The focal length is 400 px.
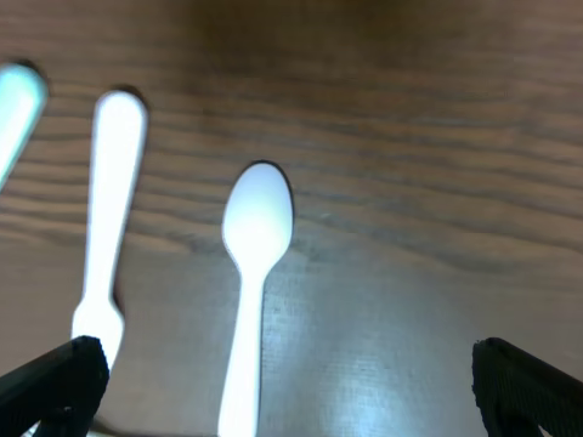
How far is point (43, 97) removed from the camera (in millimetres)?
191

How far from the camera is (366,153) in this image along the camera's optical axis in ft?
0.630

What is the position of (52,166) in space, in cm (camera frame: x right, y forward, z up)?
(-12.3, 19.9, 2.7)

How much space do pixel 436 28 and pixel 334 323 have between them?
6.00 inches

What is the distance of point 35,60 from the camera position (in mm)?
188

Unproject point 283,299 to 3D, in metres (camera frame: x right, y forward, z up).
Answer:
(-0.004, 0.210, -0.043)

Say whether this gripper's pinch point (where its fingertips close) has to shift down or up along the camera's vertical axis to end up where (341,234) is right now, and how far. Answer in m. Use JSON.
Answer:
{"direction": "up", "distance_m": 0.026}

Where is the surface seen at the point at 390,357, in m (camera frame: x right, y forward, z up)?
(0.054, 0.216, -0.076)

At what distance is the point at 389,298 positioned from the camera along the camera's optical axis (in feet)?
0.682

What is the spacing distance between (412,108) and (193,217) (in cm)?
12.0

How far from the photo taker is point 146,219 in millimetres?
203

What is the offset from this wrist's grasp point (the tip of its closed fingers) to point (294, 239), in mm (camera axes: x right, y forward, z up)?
(5, 108, 23)

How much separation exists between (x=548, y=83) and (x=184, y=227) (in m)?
0.187

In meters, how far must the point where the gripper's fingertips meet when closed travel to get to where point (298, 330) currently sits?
0.122

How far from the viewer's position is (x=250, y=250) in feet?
0.668

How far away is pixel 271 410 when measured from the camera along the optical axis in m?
0.226

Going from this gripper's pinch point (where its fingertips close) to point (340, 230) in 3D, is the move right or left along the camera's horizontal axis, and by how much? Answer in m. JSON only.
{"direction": "right", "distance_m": 0.028}

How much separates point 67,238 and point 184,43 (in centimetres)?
11.8

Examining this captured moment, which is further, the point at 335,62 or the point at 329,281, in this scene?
the point at 329,281

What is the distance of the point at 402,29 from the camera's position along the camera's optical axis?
18.0 cm

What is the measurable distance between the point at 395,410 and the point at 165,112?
7.99 inches

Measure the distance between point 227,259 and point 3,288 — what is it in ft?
0.425

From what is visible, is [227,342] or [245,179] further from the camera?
[227,342]

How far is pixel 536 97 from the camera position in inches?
7.24
